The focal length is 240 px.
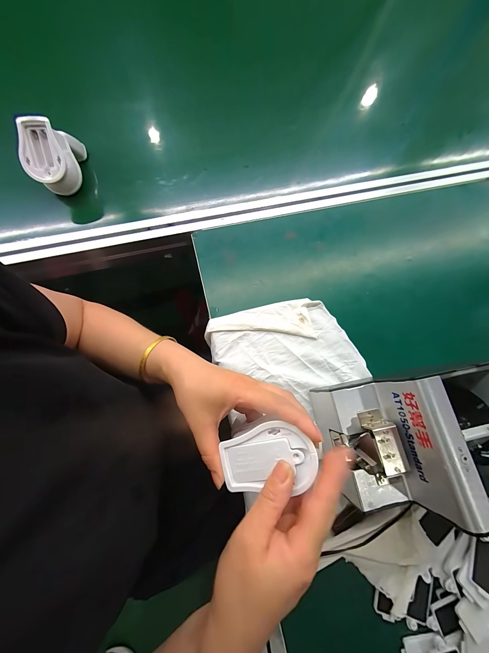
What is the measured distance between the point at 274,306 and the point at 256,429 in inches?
8.09

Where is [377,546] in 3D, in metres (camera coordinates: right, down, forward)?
(0.161, 0.266, 0.286)

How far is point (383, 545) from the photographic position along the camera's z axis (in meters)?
0.286

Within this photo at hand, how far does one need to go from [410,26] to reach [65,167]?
1416 millimetres

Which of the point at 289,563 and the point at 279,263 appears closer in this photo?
the point at 289,563

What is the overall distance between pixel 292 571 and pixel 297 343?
0.252m

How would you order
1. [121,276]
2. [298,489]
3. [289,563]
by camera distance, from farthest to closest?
[121,276] → [298,489] → [289,563]

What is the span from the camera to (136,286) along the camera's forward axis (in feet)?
2.533

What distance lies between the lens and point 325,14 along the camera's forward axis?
70.2cm

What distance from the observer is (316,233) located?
0.469 m

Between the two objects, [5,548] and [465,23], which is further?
[465,23]

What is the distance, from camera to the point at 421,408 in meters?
0.218

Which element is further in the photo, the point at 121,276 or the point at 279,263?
the point at 121,276

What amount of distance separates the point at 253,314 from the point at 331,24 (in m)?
1.014

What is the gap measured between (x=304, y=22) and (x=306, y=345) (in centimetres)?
102.1

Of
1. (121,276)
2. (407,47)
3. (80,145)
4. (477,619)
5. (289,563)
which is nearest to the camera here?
(289,563)

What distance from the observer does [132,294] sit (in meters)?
0.791

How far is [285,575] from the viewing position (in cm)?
16.3

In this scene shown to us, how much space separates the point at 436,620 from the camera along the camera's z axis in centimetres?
27.5

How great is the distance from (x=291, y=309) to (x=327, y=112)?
123.9 cm

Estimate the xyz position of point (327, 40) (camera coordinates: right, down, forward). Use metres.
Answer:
(0.268, -0.924, 0.762)

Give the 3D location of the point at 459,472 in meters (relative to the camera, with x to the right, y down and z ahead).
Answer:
(0.180, 0.122, 0.197)

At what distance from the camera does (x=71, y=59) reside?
0.730 meters
